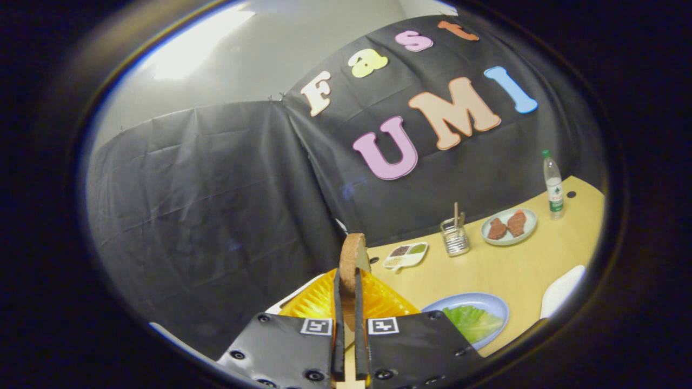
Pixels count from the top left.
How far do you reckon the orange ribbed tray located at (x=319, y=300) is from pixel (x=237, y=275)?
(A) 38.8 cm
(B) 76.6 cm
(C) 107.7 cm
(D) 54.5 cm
(B)
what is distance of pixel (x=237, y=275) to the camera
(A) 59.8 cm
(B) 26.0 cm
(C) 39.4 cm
(A)
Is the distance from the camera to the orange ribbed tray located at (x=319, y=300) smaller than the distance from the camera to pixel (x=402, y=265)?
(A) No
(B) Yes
(B)
